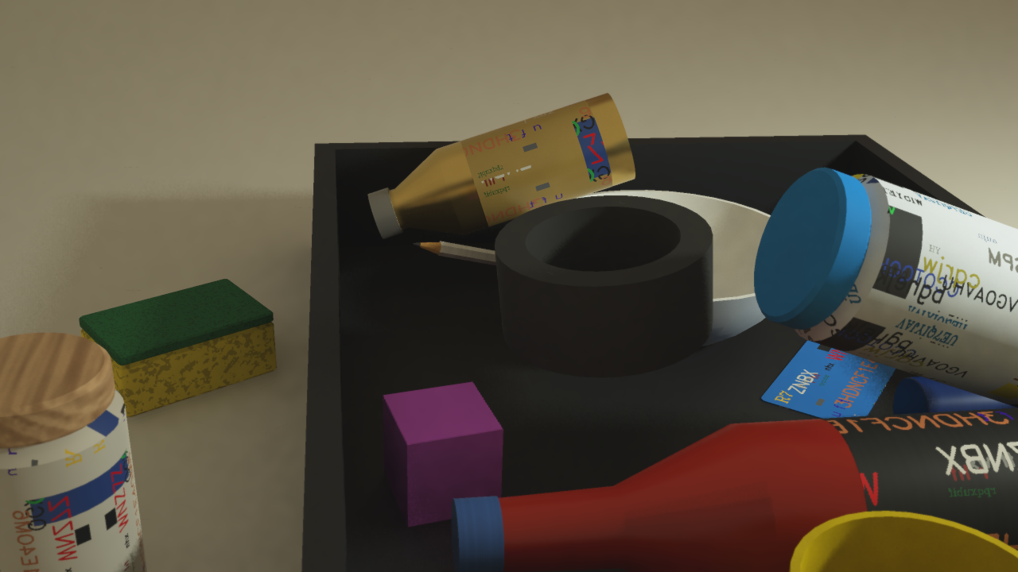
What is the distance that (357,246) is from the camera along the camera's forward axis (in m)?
0.79

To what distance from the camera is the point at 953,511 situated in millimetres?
421

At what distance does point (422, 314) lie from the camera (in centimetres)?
69.1

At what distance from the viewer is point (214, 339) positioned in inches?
23.43

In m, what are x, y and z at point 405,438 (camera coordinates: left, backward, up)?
(0.045, -0.484, -0.066)

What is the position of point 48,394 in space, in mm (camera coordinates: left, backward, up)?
(149, -362, -35)

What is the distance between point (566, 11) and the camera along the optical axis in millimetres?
1597

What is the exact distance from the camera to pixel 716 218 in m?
0.74

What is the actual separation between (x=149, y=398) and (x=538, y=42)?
93.3 centimetres

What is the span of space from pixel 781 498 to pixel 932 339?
0.10 metres

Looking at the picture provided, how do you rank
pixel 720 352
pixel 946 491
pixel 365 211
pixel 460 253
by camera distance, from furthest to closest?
pixel 365 211, pixel 720 352, pixel 460 253, pixel 946 491

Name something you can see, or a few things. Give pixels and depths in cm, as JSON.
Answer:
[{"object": "bottle", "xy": [510, 171], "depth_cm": 67.5}, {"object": "card", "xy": [829, 383], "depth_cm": 62.6}]

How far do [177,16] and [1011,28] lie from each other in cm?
115.5

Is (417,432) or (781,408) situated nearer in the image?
(417,432)

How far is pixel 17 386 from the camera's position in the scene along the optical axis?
366 millimetres

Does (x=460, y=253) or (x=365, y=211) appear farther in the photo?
(x=365, y=211)

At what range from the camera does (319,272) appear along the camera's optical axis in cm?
57.0

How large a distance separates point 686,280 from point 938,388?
0.15 m
